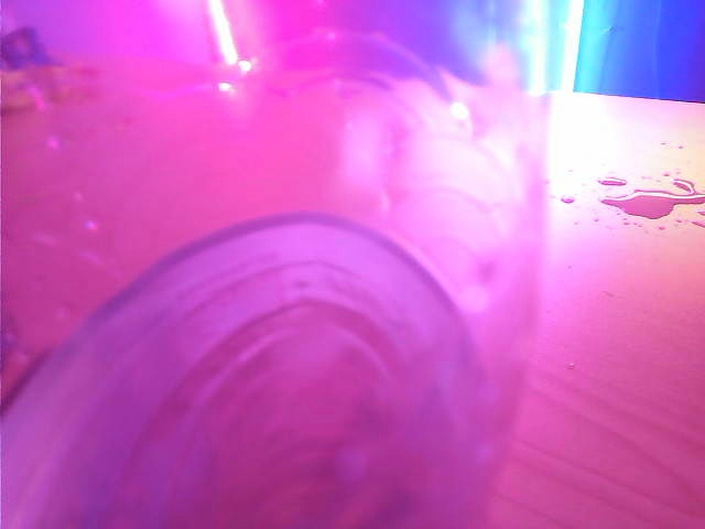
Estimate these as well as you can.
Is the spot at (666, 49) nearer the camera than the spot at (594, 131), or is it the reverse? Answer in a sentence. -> Between the spot at (666, 49) and the spot at (594, 131), the one more in the foreground is the spot at (594, 131).
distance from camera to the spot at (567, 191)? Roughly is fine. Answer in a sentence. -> The distance from the camera to the spot at (567, 191) is 0.34 m.
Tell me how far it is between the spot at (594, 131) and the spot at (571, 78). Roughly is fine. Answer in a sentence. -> The spot at (594, 131) and the spot at (571, 78) are 1.19 m apart.
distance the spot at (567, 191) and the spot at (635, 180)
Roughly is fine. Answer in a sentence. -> The 3D distance between the spot at (567, 191) and the spot at (635, 180) comes to 0.05 m.
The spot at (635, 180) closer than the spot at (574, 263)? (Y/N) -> N
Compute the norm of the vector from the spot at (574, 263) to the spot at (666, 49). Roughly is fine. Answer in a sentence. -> Measured point to point, the spot at (574, 263) and the spot at (666, 49) are 1.34 m apart.
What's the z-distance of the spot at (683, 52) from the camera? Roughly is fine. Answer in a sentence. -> The estimated depth of the spot at (683, 52) from the camera is 1.28 m.
